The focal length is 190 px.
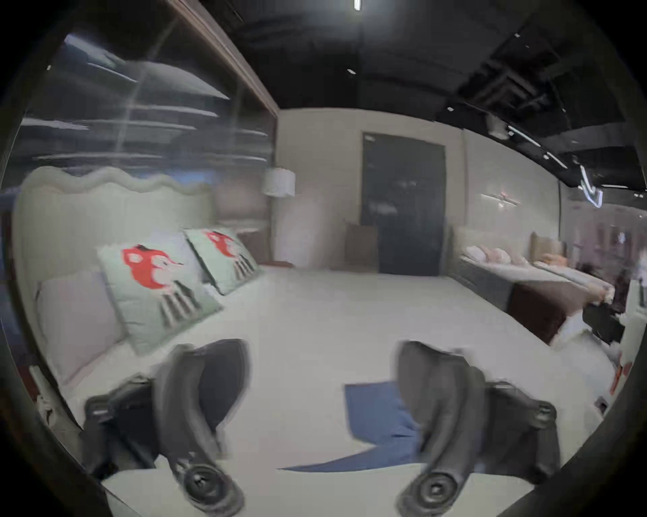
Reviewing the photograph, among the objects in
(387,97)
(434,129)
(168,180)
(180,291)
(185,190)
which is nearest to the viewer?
(180,291)

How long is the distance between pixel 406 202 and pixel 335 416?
9.880 ft

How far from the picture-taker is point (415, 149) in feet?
8.377

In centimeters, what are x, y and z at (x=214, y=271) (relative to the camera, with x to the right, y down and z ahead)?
(-56.1, 6.6, 87.7)

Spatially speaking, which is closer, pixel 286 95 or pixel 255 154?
pixel 255 154

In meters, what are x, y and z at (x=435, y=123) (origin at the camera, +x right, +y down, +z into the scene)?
(1.913, -2.334, 2.391)

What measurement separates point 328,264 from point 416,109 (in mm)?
2952

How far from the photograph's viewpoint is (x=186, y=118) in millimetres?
912

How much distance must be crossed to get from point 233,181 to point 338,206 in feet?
5.263

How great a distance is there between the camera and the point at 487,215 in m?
2.568

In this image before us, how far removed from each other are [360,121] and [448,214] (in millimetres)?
2096

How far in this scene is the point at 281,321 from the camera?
27.08 inches

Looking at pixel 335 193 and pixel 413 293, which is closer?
pixel 413 293

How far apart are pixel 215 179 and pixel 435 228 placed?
10.179ft

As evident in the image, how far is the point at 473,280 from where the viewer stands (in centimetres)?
205.9

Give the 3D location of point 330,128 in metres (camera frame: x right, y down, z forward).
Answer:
(0.107, -2.092, 2.620)

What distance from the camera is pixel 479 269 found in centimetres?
197.4

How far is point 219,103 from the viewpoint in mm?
1220

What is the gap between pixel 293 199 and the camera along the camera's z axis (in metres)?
2.870

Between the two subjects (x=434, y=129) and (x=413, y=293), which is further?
(x=434, y=129)

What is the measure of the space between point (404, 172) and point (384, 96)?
124.5 centimetres

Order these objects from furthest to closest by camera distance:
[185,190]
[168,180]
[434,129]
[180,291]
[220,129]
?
[434,129] > [220,129] > [185,190] > [168,180] > [180,291]

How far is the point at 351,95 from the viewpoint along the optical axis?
2445 mm
